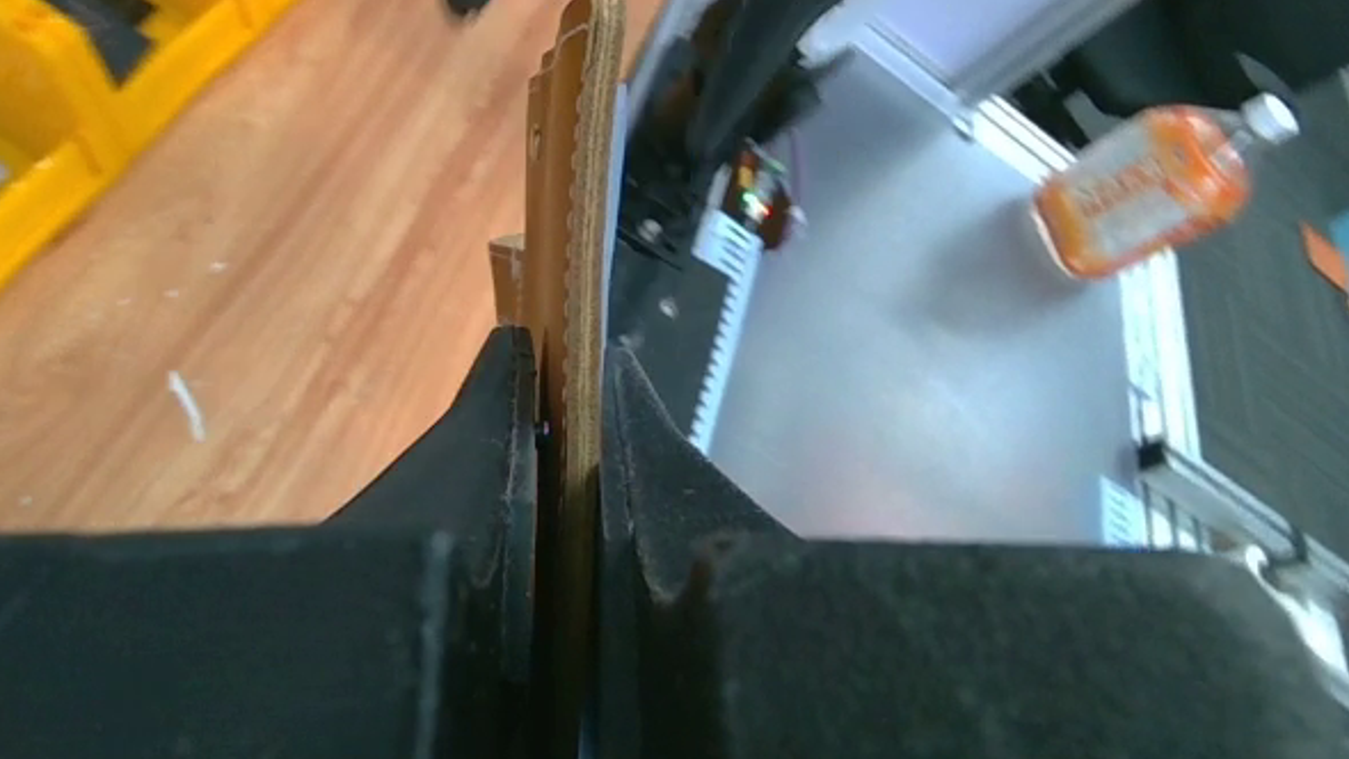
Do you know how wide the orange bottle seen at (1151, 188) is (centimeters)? About 10.7 centimeters
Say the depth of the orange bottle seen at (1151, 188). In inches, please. About 31.0 inches
